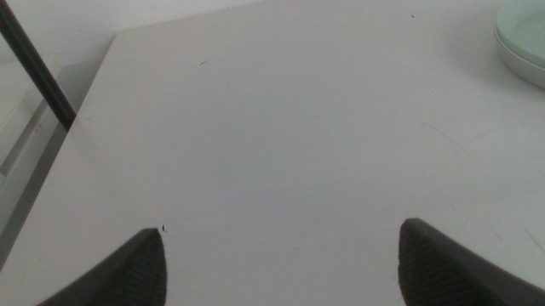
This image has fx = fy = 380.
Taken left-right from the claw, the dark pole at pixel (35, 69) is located 23.5 centimetres to the left.
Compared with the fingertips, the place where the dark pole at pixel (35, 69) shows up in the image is higher.
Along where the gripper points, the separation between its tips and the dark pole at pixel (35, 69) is 28.6 centimetres.
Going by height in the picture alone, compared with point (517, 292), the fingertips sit higher.
